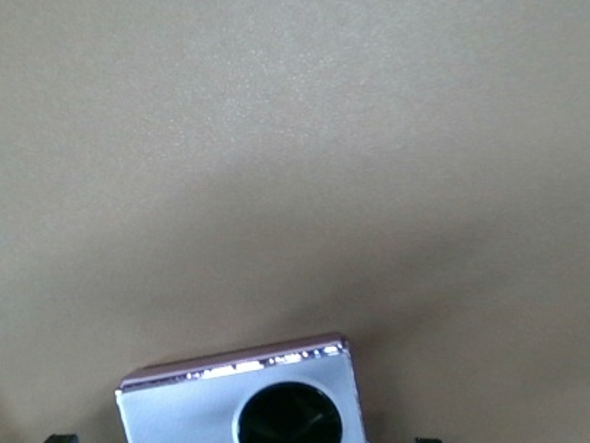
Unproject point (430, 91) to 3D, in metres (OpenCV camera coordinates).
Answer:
(0.042, -0.040, 0.176)

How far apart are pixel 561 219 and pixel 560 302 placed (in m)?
0.03

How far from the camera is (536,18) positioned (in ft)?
0.57

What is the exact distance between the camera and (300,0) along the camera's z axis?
0.570ft

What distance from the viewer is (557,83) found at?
0.577 feet

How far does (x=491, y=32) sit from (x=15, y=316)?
0.18 m

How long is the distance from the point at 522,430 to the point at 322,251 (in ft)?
0.30

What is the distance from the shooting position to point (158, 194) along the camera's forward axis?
7.11 inches

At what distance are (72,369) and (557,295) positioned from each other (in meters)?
0.16

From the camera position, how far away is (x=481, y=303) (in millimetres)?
183

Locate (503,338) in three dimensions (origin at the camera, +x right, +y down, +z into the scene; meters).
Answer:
(0.068, 0.038, 0.184)

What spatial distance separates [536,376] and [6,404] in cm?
17.9

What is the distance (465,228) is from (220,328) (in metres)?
0.09

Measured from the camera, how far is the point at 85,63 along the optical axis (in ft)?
0.58

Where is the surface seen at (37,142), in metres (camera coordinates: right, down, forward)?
(-0.083, -0.025, 0.179)

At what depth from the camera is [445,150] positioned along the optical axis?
0.18m

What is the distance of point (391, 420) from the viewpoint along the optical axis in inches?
7.44

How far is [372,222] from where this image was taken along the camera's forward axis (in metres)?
0.18
